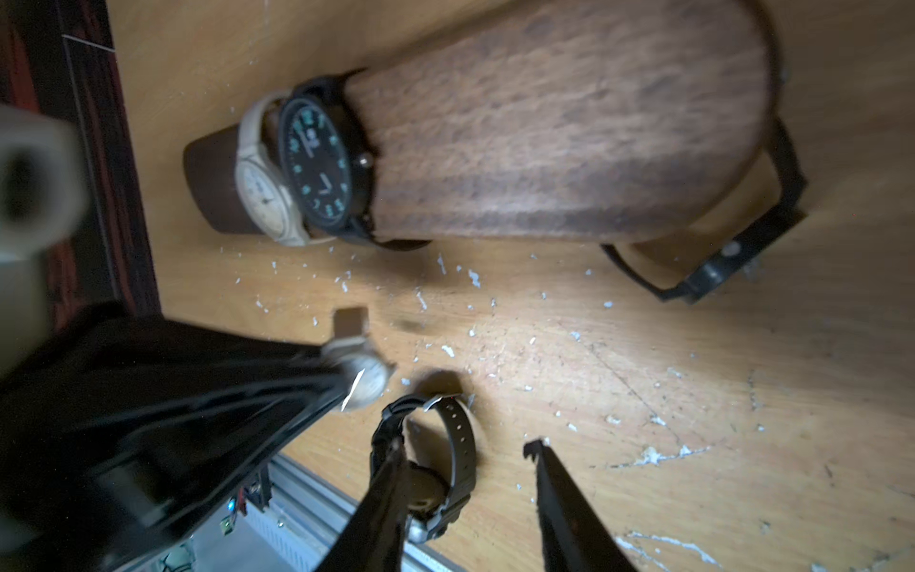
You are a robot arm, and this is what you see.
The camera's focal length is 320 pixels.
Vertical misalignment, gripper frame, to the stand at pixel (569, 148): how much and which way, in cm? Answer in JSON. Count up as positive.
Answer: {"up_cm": 8.1}
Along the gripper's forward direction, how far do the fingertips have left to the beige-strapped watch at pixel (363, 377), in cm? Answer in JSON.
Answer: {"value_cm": 4.3}
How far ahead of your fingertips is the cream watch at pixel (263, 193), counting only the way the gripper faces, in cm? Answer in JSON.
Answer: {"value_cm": 6.8}
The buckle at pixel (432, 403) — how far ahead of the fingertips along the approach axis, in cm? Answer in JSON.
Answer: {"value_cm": 7.6}
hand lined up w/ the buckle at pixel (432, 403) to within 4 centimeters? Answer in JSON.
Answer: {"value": false}
